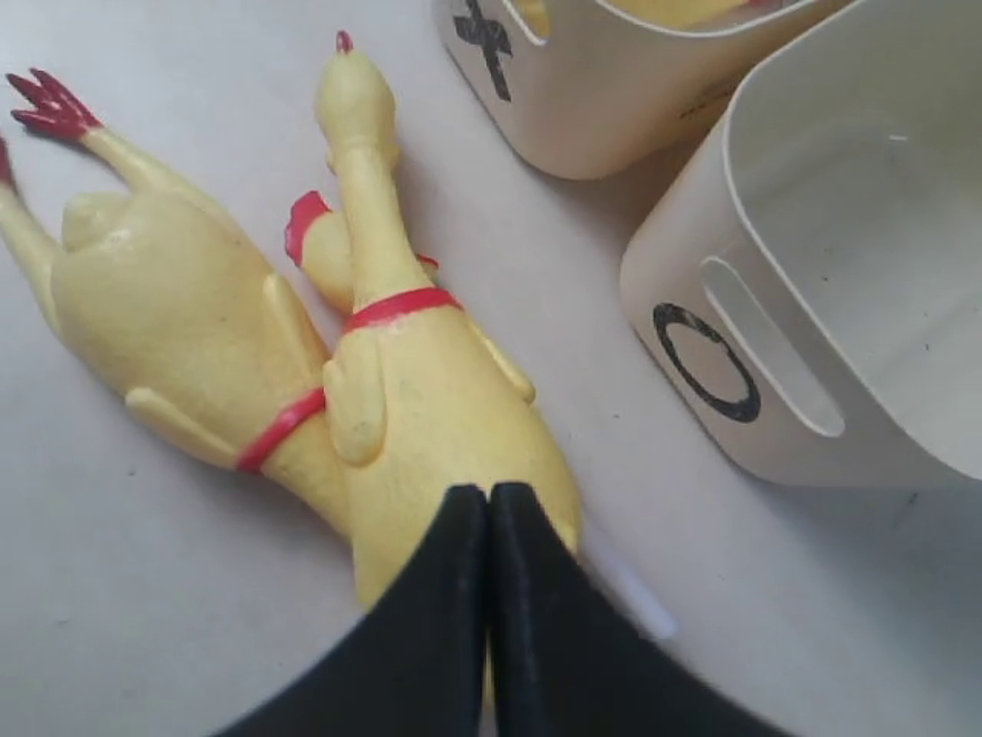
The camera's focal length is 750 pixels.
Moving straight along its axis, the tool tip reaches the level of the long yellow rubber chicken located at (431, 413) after 145 mm.
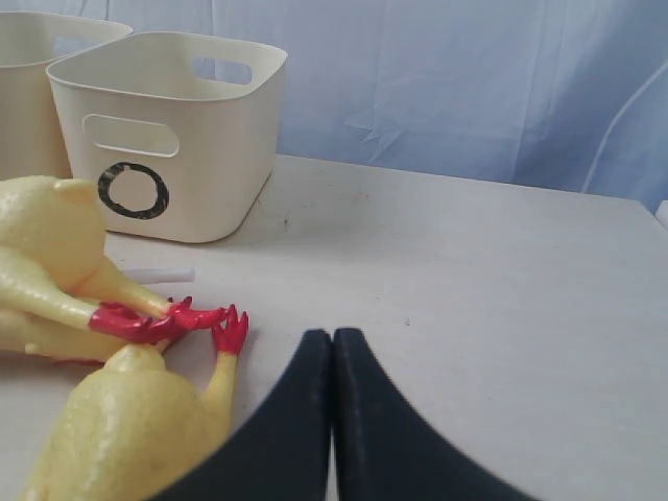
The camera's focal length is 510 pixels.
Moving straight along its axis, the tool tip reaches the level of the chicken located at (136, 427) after 85 mm.
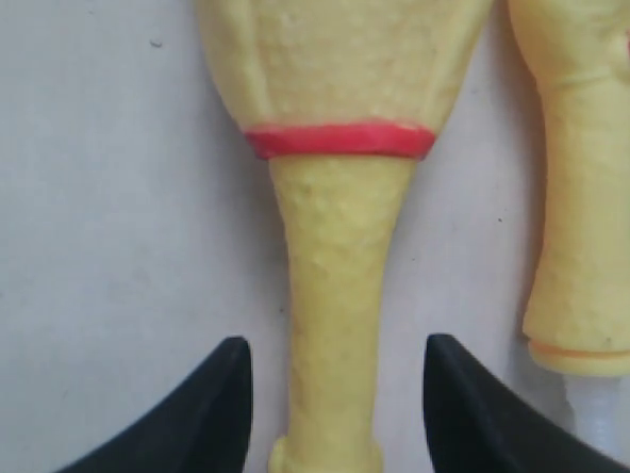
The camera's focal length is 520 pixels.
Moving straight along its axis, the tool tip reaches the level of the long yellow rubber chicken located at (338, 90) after 19 mm.
